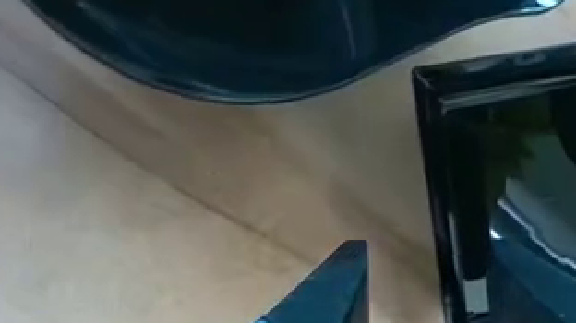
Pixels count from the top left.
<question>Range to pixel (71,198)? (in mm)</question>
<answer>Around 108 millimeters.</answer>
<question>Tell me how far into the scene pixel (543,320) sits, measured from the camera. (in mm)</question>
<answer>Around 74 millimeters.</answer>
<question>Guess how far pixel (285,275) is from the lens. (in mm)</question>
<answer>Around 115 millimeters.</answer>
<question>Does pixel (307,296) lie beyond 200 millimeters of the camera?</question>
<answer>No.</answer>
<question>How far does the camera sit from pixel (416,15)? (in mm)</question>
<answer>Around 90 millimeters.</answer>
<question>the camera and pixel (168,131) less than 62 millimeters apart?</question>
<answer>No.</answer>
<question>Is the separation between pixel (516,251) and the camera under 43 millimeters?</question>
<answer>No.</answer>
